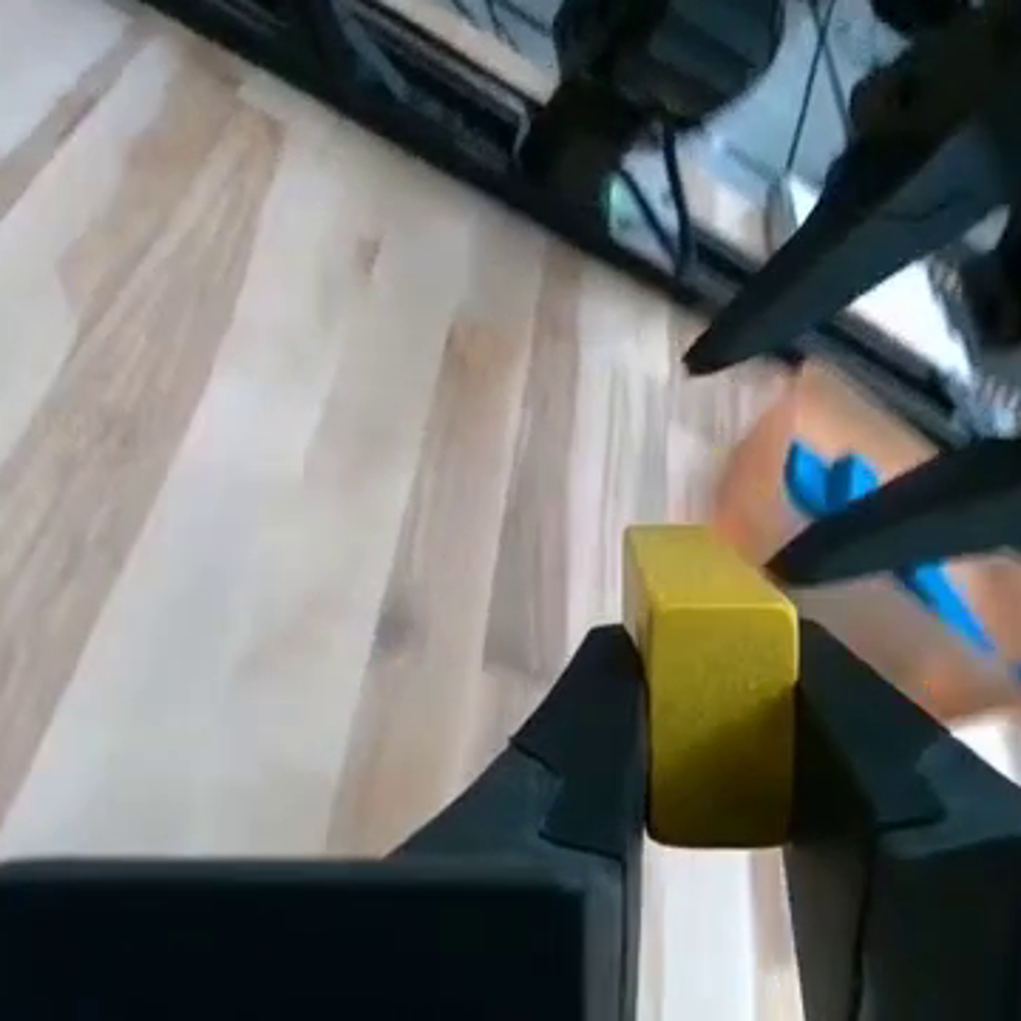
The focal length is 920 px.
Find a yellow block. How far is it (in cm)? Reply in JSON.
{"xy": [710, 619], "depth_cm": 8.9}
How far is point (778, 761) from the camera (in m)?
0.079
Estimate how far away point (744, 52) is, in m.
0.464
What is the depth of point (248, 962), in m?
0.035
